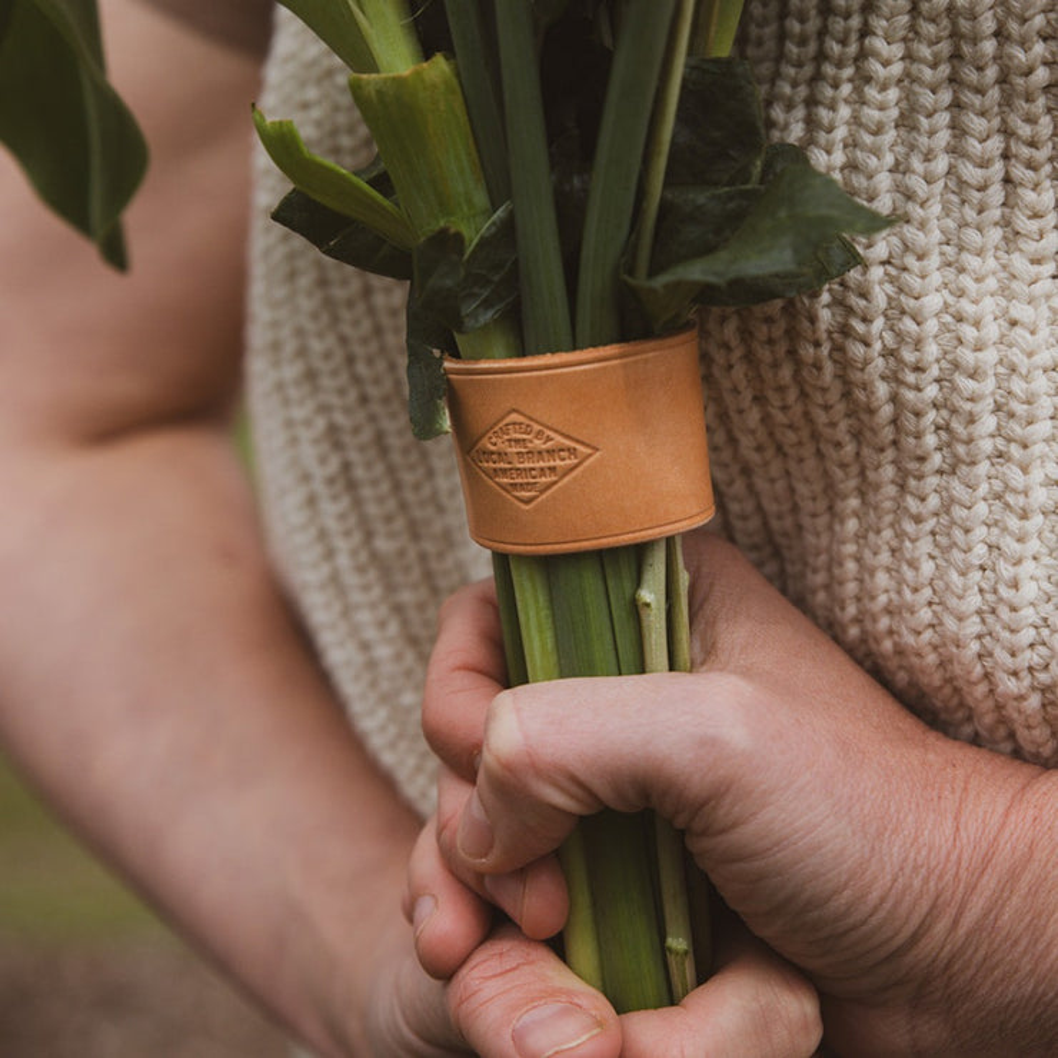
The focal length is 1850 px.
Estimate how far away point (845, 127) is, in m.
0.399
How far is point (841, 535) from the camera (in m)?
0.431
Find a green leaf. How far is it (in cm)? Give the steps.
Location: (768, 245)
Opposite edges: (648, 313), (854, 199)
Apparent size = sqrt((854 - 648)**2 + (313 - 199)**2) = 235 px
Physical size ~ 4.4 cm
Distance = focal length * physical size / apparent size = 1850 * 4.4 / 235 = 34.6 cm
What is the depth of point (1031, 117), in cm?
38.5
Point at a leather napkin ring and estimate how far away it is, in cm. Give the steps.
Location: (582, 446)
Opposite edges: (459, 461), (702, 432)
Apparent size = sqrt((702 - 459)**2 + (461 - 432)**2) = 245 px
Physical size ~ 4.9 cm
Distance = focal length * physical size / apparent size = 1850 * 4.9 / 245 = 37.0 cm
